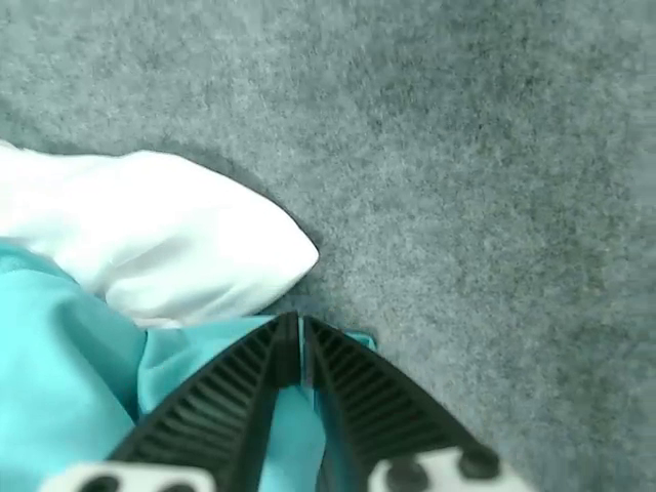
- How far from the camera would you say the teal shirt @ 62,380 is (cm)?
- 16.1 cm
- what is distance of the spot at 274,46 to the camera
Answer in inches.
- 8.5 in
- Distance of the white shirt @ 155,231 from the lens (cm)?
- 22.2 cm
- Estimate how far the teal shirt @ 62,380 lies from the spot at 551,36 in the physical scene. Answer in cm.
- 24.2 cm
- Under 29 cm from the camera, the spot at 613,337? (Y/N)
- Y
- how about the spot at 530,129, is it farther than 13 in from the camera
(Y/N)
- N
